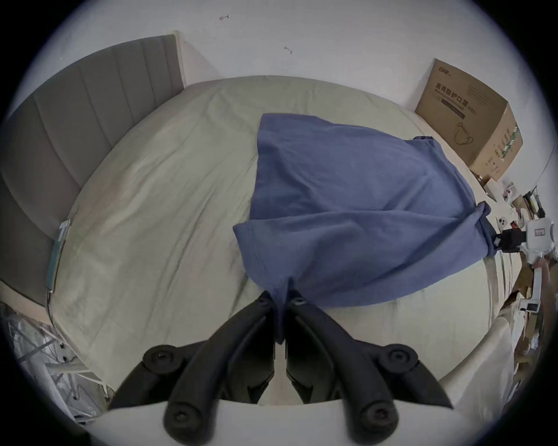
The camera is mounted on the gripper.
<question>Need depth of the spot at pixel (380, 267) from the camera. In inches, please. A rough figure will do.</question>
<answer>6 in</answer>
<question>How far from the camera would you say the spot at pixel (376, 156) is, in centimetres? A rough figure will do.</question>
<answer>27 cm</answer>
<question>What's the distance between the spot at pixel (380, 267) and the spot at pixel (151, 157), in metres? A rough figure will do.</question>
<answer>0.42 m</answer>
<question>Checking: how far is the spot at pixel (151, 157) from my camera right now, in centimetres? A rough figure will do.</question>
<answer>25 cm</answer>
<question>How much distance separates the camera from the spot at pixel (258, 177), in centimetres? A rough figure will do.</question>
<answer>22 cm</answer>
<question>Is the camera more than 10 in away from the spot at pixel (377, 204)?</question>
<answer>no</answer>
